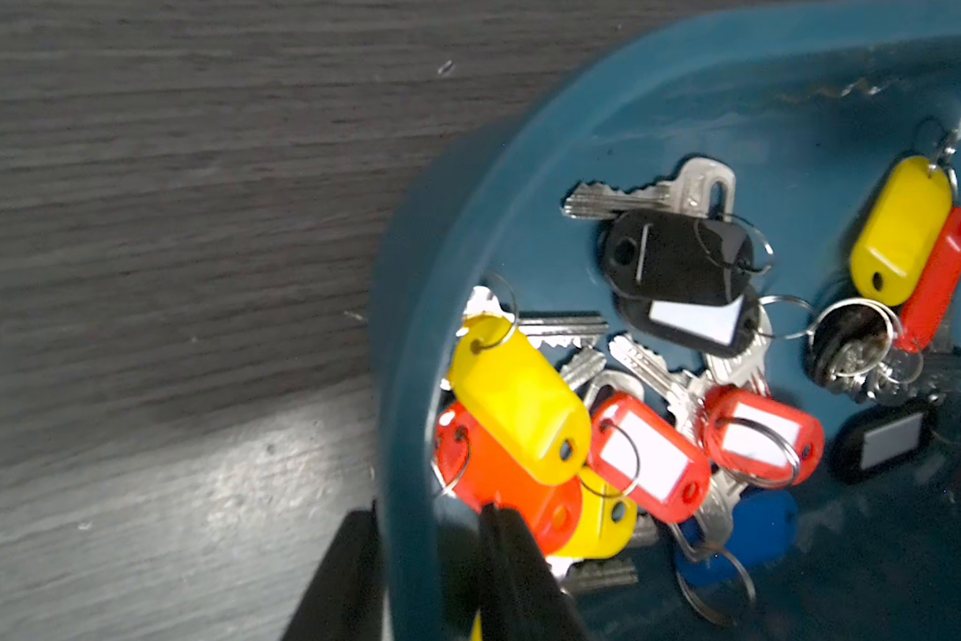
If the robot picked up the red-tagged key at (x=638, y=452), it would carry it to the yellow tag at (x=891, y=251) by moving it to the right in the frame.
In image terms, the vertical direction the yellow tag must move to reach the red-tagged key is down.
